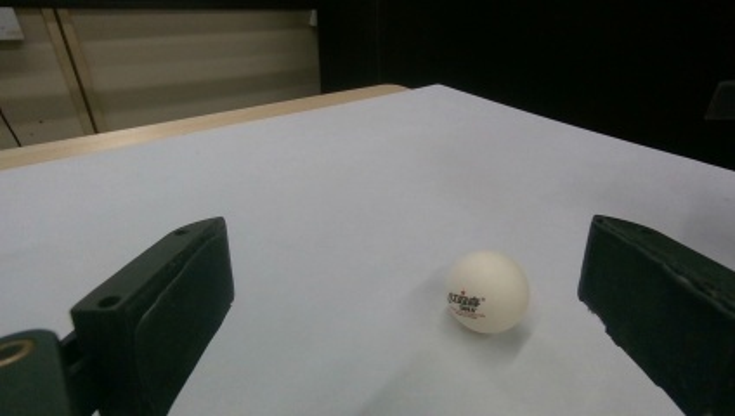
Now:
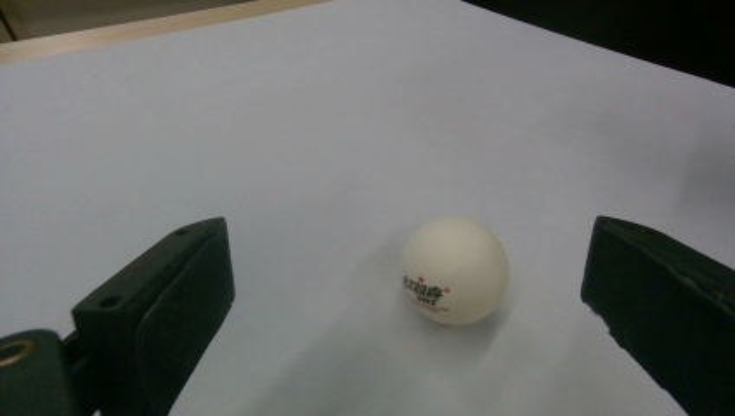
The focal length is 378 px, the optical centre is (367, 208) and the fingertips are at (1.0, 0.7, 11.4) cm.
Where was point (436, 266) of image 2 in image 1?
[474, 281]
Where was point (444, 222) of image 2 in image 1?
[478, 253]
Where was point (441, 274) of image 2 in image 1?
[478, 287]
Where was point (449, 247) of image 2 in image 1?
[484, 267]
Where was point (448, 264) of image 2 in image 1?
[483, 279]
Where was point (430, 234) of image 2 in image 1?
[468, 260]
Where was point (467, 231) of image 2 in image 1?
[497, 259]
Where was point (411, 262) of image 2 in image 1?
[454, 282]
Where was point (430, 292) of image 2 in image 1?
[470, 301]
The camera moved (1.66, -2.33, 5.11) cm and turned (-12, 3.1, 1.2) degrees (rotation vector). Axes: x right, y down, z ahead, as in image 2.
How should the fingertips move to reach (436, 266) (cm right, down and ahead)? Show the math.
Match in image 1: (474, 281)
Lens distortion: small
Without the rotation = (474, 281) rotated by (12, -3.1, -1.2) degrees = (451, 199)
Disparity in y = 199 − 266 = -67 px
Pixels from centre = 199 − 208 = -9 px
Depth = (focal length × move down − pixels from centre × move ahead) / disparity = (378 × (-2.33) − (-9) × 5.11) / (-67) = (-880.74 − (-45.99)) / (-67) = -834.75 / (-67) = 12.5 cm
Right of the camera = (x − centre x) × depth / focal length = (436 − 367) × 12.5 / 378 = 2.3 cm
Down from the camera = (y − centre y) × depth / focal length = (266 − 208) × 12.5 / 378 = 1.9 cm
Offset = (right, down, depth) − fingertips = (2.3, 1.9, 12.5) − (1.0, 0.7, 11.4) = (1.3, 1.2, 1.1) cm
Between the fingers? maybe
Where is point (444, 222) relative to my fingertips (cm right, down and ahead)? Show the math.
Match in image 1: (478, 253)
Lens distortion: small
Without the rotation = (478, 253) rotated by (12, -3.1, -1.2) degrees = (456, 171)
Disparity in y = 171 − 222 = -51 px
Pixels from centre = 171 − 208 = -37 px
Depth = (focal length × move down − pixels from centre × move ahead) / disparity = (378 × (-2.33) − (-37) × 5.11) / (-51) = (-880.74 − (-189.07)) / (-51) = -691.67 / (-51) = 13.6 cm
Right of the camera = (x − centre x) × depth / focal length = (444 − 367) × 13.6 / 378 = 2.8 cm
Down from the camera = (y − centre y) × depth / focal length = (222 − 208) × 13.6 / 378 = 0.5 cm
Offset = (right, down, depth) − fingertips = (2.8, 0.5, 13.6) − (1.0, 0.7, 11.4) = (1.8, -0.2, 2.2) cm
Between the fingers? no
